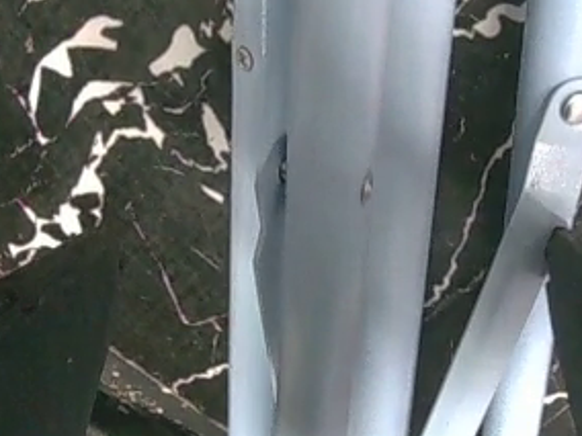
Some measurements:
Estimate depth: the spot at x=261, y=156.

It's about 158 mm away.

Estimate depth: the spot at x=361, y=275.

It's about 137 mm away.

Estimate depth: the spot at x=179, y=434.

It's about 252 mm away.

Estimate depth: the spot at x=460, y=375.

It's about 168 mm away.

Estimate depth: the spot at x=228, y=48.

It's about 168 mm away.

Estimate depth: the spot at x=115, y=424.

It's about 256 mm away.

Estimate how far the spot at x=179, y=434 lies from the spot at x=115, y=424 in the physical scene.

Somewhere around 20 mm.

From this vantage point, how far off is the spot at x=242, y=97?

Approximately 155 mm.

